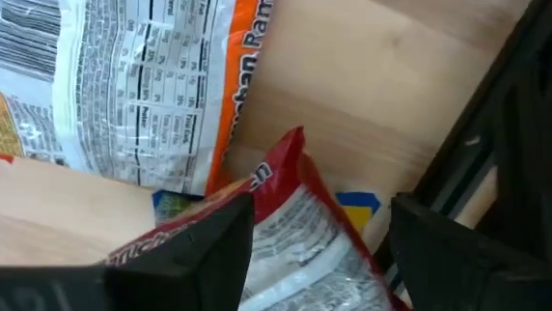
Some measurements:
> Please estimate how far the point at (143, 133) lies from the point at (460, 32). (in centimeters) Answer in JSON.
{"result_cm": 13.8}
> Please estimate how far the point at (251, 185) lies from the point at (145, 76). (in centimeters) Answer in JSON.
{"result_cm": 6.0}
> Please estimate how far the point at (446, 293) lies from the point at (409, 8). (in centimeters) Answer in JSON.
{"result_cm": 10.2}
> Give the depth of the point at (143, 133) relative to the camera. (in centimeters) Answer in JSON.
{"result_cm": 13.4}
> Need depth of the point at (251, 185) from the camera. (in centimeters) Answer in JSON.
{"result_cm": 12.2}
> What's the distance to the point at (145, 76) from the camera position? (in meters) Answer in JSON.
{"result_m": 0.124}
